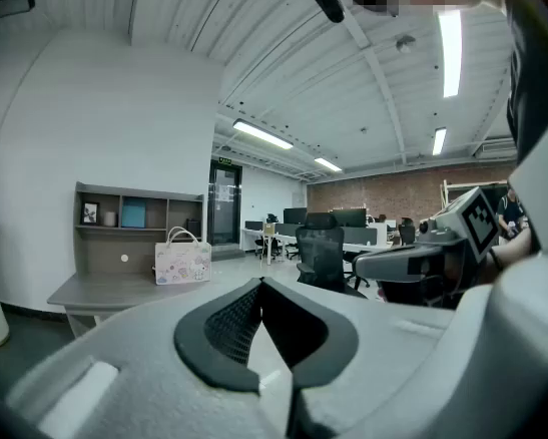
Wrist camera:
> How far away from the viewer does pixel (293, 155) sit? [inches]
Approximately 161 inches.
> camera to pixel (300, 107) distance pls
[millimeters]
About 2085 millimeters from the camera.
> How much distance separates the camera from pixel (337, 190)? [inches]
I'd estimate 210 inches.
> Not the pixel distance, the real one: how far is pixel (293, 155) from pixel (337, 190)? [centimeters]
approx 232 centimeters
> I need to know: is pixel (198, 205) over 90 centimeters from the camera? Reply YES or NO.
YES
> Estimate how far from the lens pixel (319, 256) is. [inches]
Its depth is about 58 inches.
